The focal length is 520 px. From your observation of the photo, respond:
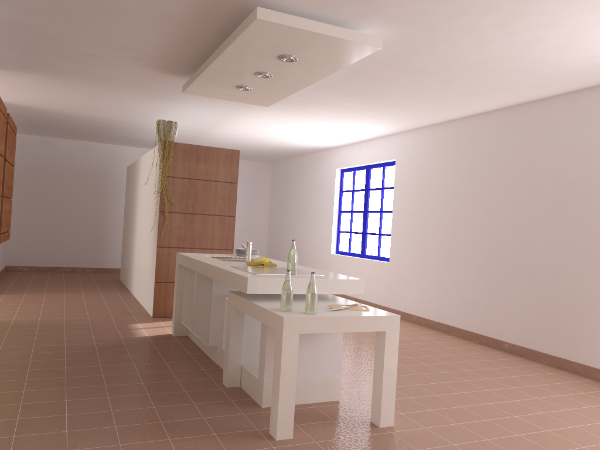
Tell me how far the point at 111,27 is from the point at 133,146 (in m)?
6.67

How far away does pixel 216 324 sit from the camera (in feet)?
13.4

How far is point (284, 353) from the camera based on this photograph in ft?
8.94

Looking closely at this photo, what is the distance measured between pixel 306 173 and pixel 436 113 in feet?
13.7

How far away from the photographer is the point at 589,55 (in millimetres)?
3775

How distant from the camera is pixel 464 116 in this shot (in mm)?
5941

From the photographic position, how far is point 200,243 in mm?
6061

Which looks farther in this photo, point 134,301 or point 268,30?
point 134,301

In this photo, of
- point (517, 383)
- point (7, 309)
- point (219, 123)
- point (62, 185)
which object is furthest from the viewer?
point (62, 185)

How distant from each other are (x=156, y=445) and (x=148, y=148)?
8.50 metres

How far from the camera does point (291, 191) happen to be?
10.4m

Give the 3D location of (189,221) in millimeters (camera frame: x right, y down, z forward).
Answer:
(-1277, -37, 6007)

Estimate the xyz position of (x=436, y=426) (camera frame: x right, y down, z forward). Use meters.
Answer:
(0.80, 1.19, 3.05)

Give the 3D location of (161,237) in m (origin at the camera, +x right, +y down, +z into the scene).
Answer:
(-1.57, 0.14, 5.88)

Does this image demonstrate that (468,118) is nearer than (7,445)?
No

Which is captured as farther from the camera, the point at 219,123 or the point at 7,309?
the point at 219,123

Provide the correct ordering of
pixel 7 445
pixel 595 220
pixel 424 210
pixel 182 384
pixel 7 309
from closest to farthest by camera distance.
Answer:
1. pixel 7 445
2. pixel 182 384
3. pixel 595 220
4. pixel 7 309
5. pixel 424 210

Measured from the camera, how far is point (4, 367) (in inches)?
145

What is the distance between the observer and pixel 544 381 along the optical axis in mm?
4208

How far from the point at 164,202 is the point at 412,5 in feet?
12.1

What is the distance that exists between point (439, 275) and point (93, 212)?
6821mm

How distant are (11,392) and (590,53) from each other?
450 centimetres

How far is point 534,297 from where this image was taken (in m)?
4.96
